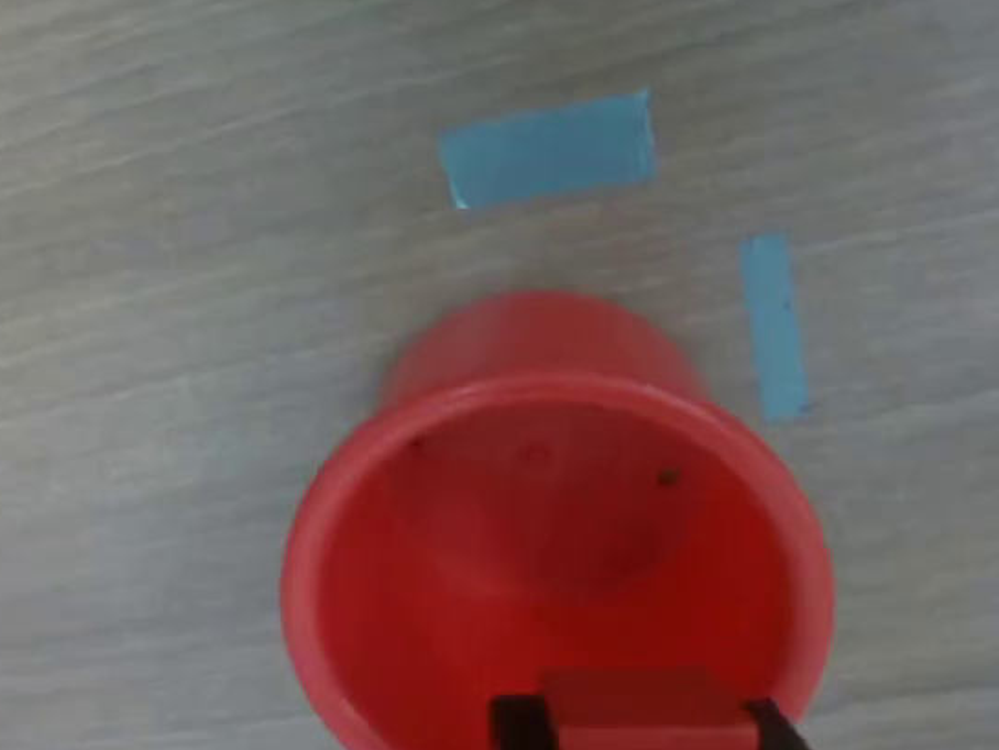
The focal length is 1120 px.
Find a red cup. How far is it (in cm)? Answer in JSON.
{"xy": [545, 505], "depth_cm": 26.6}
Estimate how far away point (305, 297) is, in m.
0.256
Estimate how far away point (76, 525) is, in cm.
28.4
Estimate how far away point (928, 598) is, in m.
0.271
